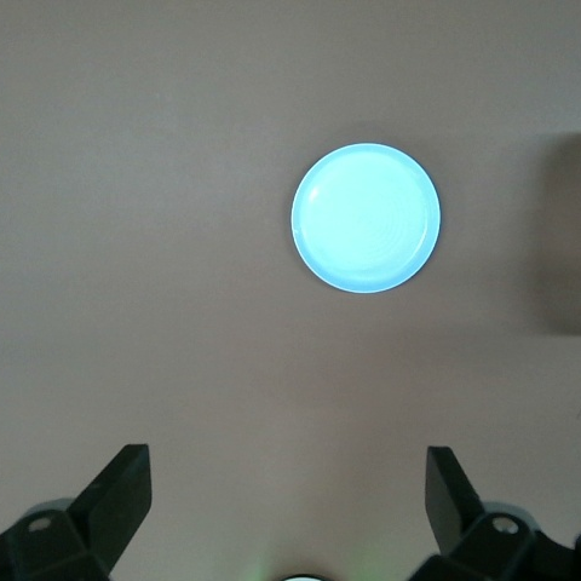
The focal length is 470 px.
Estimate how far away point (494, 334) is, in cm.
62.4
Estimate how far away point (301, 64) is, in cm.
57.9
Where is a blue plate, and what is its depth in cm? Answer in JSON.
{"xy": [366, 208], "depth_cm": 59.8}
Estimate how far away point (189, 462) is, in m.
0.683
